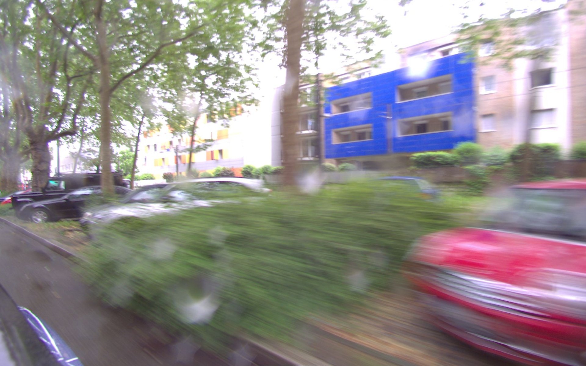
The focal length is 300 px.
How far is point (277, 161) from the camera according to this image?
34.5 metres

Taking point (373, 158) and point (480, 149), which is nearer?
point (480, 149)

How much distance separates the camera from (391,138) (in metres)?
25.8

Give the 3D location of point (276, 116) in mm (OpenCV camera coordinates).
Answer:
(-201, -1105, 5252)

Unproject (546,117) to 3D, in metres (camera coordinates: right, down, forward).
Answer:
(18.08, -4.39, 21.33)

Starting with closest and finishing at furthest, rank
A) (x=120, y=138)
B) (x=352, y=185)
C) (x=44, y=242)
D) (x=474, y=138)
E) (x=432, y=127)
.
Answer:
(x=352, y=185) < (x=44, y=242) < (x=474, y=138) < (x=432, y=127) < (x=120, y=138)

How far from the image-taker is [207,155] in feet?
151

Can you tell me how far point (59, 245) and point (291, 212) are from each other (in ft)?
20.4

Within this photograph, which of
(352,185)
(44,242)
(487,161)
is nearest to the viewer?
(352,185)

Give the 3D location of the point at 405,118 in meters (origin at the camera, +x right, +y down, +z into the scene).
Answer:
(9.83, -5.14, 25.53)

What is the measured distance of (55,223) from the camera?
11.4m

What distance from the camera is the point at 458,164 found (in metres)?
24.0

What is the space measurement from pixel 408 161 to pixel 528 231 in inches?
992

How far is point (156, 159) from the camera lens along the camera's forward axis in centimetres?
5714

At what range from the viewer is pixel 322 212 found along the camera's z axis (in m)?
4.40

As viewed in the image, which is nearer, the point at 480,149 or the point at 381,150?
the point at 480,149

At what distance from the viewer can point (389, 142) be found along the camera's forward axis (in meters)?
21.0

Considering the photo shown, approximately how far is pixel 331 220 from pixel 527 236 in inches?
99.3

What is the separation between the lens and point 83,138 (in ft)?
136

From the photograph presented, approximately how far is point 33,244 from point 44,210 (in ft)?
15.4

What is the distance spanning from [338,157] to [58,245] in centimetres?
2458

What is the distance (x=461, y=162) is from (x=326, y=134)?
13.2 m
